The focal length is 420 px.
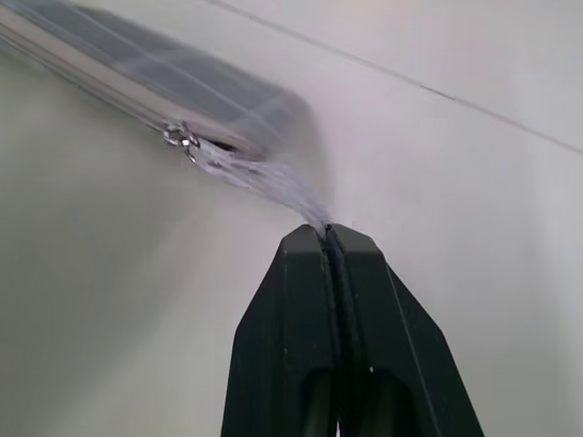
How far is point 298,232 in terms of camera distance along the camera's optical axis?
0.285 feet

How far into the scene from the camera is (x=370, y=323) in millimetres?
63

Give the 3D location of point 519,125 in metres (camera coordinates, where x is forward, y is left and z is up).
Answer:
(0.291, -0.157, 0.064)

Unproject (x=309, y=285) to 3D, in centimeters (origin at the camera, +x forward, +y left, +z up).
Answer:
(6.8, -0.3, -1.1)

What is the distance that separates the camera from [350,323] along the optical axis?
0.209 ft

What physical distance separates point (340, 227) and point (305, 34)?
25.1 cm

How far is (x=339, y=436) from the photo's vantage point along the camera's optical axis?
7.0 centimetres

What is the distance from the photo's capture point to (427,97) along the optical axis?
0.946ft

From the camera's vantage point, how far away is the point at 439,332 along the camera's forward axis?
66 mm

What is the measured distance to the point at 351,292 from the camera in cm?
6.8

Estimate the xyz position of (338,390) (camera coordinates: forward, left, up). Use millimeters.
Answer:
(61, -7, -25)

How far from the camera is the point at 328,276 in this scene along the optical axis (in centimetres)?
7.6

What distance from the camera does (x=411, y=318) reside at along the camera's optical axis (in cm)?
6.7
